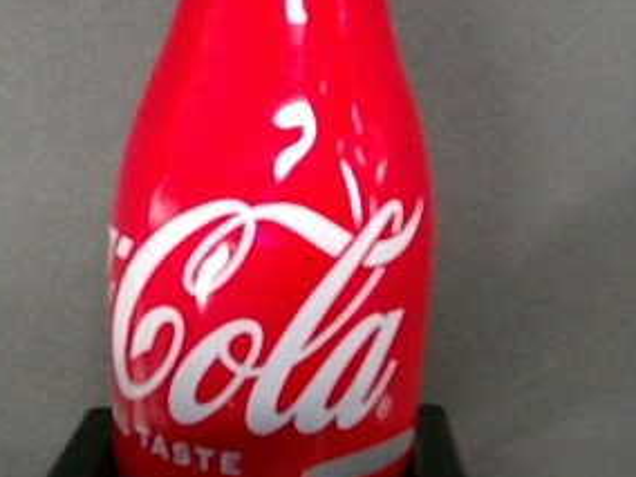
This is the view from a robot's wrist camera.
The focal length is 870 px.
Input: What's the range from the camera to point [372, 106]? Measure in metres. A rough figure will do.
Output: Maybe 0.12 m.
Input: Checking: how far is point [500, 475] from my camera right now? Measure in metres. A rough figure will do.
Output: It's roughly 0.18 m from the lens.
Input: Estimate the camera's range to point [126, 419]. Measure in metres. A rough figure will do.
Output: The depth is 0.13 m.
